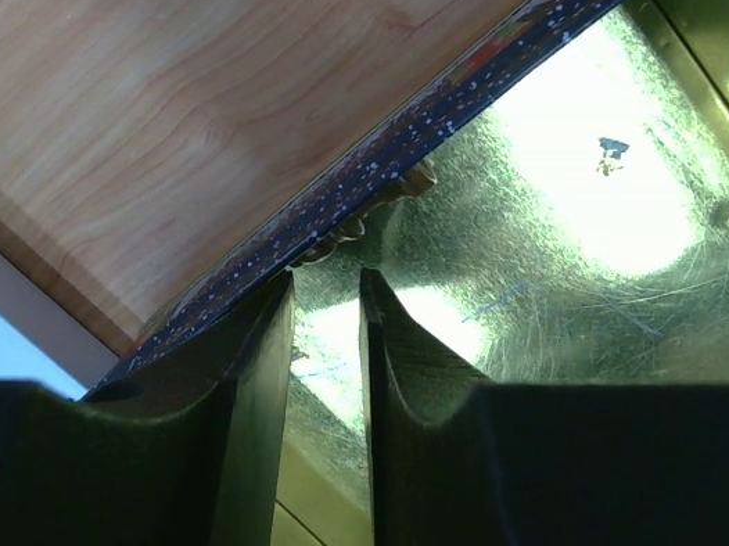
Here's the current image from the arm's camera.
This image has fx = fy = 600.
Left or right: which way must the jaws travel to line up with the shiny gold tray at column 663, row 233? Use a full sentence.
In this image, the shiny gold tray sits on the gripper's right.

